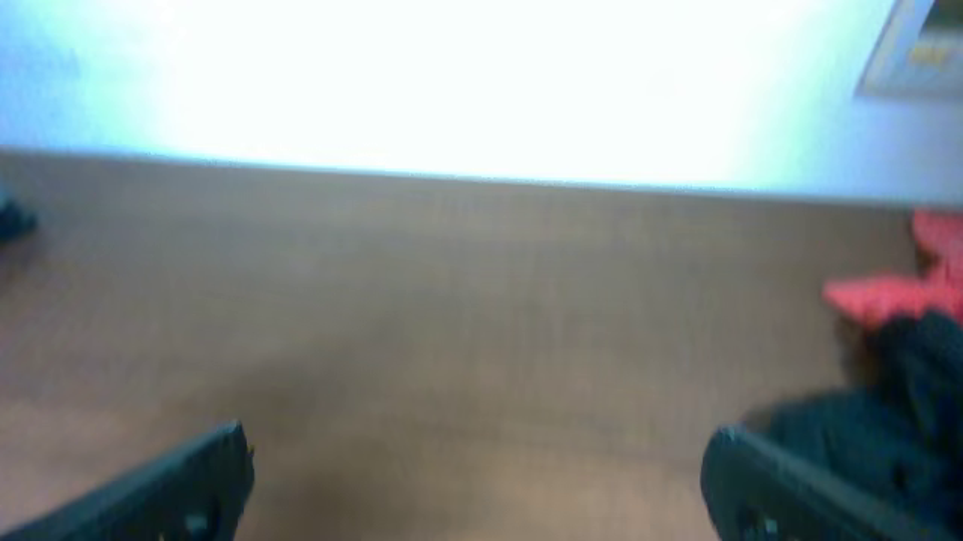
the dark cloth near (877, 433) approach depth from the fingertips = 18 cm.
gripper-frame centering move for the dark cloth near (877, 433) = 27 cm to the right; 16 cm down.
